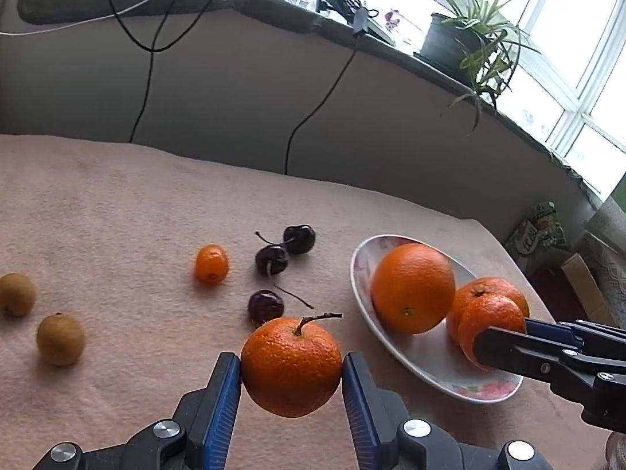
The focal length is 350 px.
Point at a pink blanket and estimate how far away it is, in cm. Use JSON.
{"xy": [99, 212], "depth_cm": 24.8}
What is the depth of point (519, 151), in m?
0.64
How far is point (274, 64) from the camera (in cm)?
42.9
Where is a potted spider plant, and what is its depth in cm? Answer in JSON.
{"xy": [476, 34], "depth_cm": 42.0}
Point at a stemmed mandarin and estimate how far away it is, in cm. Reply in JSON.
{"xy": [290, 367], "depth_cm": 11.1}
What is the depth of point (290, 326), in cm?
12.2
